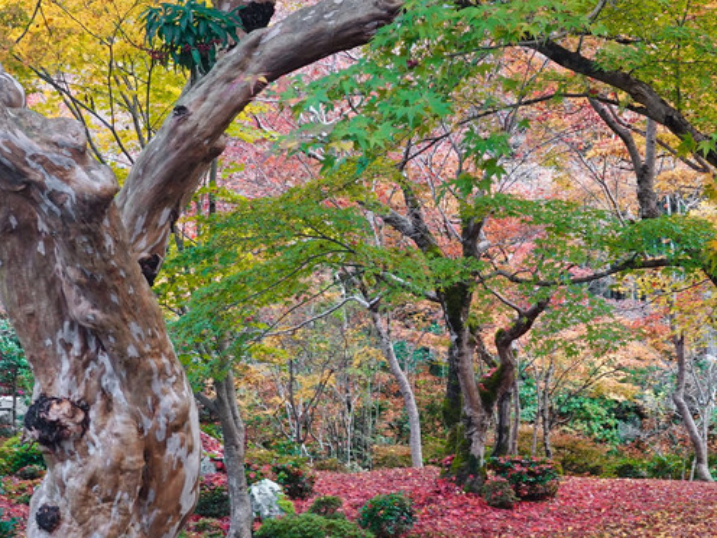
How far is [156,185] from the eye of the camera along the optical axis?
17.7 ft

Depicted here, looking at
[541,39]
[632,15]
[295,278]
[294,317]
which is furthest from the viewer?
[294,317]

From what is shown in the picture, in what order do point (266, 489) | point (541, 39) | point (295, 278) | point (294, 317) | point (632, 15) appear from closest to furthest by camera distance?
point (541, 39) < point (632, 15) < point (295, 278) < point (266, 489) < point (294, 317)

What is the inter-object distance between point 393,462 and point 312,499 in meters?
6.83

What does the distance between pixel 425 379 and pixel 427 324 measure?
4.09 meters

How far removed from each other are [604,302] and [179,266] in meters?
5.70

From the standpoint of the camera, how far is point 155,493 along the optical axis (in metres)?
5.21

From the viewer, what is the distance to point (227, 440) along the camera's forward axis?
1009cm

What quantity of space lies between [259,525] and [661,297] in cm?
709

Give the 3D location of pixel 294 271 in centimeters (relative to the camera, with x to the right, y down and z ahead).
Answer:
(-53, 2, 757)

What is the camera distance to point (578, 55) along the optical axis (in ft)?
18.9

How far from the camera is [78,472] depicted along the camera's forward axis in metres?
4.99

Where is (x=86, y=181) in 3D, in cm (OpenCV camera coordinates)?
(-134, -44, 453)

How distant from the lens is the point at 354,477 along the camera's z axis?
16440 mm

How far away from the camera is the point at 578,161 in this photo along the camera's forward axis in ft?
56.7

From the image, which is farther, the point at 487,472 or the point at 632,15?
the point at 487,472

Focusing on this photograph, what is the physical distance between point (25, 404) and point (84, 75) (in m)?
12.9

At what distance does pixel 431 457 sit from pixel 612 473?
4.27 m

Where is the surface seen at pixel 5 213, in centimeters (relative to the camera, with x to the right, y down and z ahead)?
(-189, -31, 497)

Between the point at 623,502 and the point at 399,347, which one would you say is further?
the point at 399,347

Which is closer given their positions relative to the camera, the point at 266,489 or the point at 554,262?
the point at 554,262

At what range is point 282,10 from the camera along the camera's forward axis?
16.3 metres

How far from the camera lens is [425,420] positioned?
21.9 m
